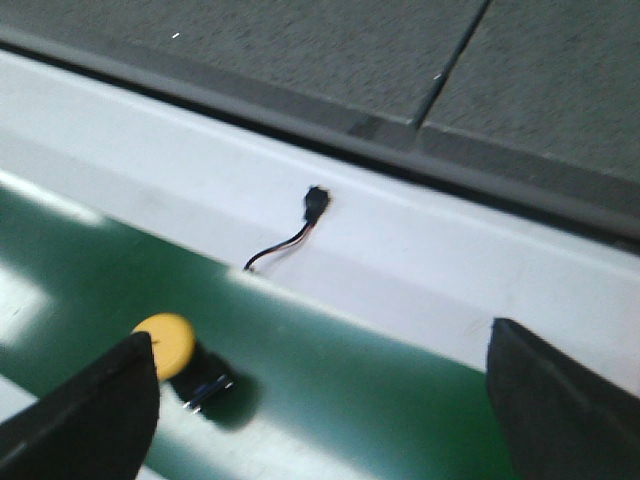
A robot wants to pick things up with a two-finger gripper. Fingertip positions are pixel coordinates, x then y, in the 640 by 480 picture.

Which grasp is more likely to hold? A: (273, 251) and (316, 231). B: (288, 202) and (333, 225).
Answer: B

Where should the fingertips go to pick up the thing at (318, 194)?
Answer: [[278, 229], [312, 254]]

